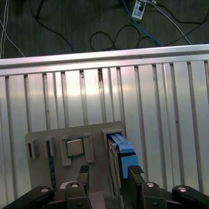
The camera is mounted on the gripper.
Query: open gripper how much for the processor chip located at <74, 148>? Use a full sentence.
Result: The width of the processor chip located at <74, 148> is 3.2cm.
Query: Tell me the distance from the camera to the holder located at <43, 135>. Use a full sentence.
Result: In camera coordinates, the holder located at <43, 135> has a depth of 35.8cm.
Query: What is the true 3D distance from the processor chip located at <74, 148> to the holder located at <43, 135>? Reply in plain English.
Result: Straight-line distance, the processor chip located at <74, 148> to the holder located at <43, 135>: 7.0cm.
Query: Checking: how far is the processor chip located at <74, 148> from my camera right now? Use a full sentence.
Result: The depth at the processor chip located at <74, 148> is 35.1cm.
